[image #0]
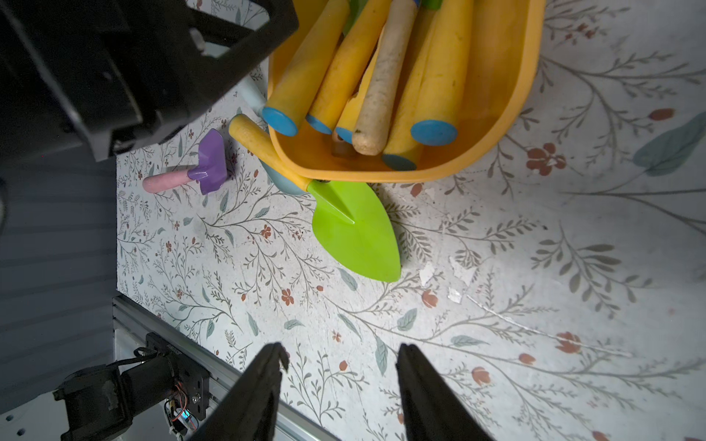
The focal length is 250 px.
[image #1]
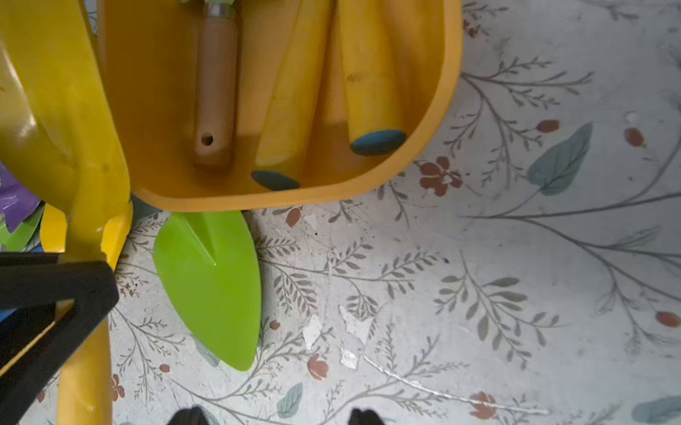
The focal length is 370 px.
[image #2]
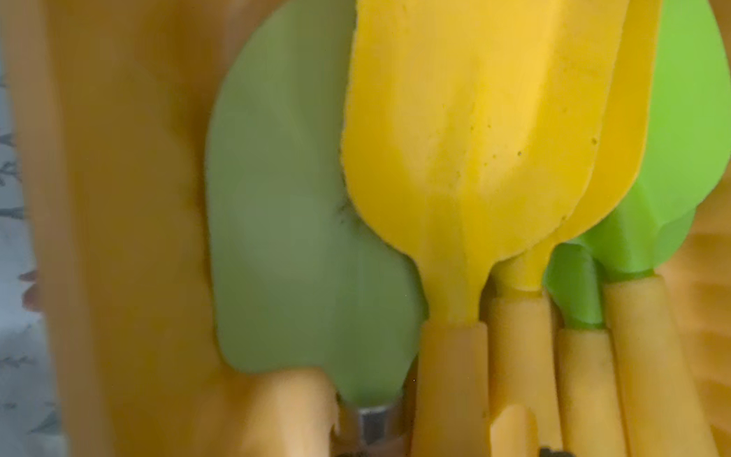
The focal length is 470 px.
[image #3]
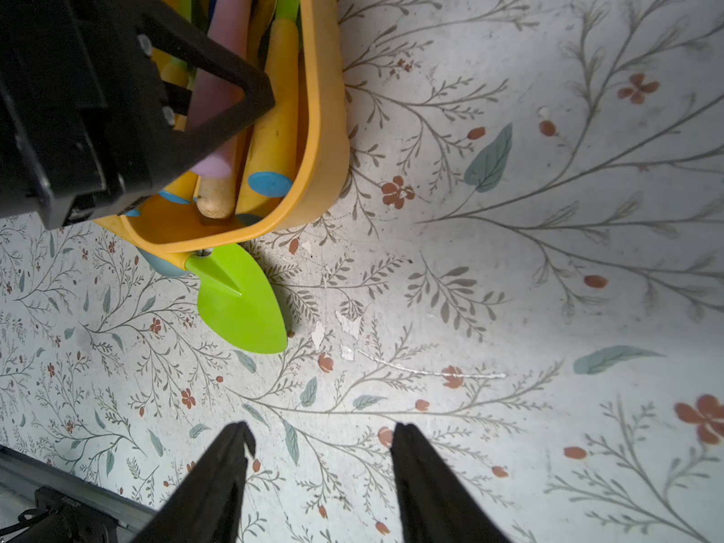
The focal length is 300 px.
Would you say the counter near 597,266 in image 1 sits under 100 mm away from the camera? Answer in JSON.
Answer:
{"result": false}
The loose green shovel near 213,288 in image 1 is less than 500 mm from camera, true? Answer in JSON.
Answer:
{"result": true}
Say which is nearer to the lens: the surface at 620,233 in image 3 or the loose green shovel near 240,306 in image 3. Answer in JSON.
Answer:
{"result": "surface at 620,233 in image 3"}
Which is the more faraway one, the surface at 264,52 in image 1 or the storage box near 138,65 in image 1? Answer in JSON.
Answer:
{"result": "surface at 264,52 in image 1"}
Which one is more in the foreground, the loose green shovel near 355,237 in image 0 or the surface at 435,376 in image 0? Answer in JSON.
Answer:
{"result": "surface at 435,376 in image 0"}
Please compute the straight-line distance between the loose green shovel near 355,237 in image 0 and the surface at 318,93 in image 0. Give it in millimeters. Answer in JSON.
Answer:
{"result_mm": 114}
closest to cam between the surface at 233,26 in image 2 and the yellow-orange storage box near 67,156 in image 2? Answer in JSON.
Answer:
{"result": "yellow-orange storage box near 67,156 in image 2"}
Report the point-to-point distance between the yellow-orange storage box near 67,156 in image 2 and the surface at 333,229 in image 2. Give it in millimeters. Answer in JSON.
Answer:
{"result_mm": 55}
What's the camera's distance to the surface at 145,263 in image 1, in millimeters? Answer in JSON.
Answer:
{"result_mm": 242}
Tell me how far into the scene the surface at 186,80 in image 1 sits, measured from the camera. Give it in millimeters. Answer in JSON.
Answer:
{"result_mm": 225}
